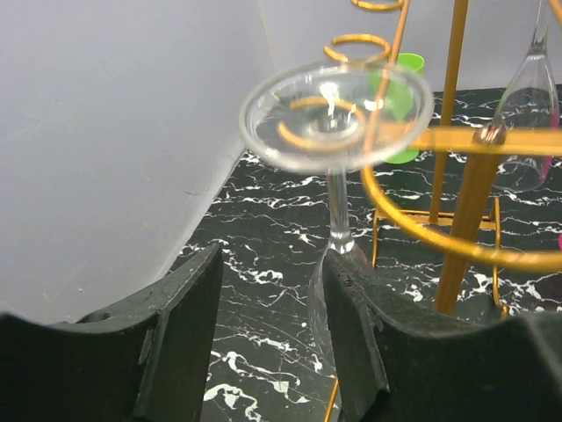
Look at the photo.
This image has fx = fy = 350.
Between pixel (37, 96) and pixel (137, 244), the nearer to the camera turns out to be pixel (37, 96).
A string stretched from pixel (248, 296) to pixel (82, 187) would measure 0.273 m.
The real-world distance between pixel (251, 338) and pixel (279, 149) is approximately 0.384 m.
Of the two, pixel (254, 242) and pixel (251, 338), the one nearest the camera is pixel (251, 338).
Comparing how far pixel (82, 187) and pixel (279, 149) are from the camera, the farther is pixel (82, 187).
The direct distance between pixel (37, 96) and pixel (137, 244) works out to 0.244 m.
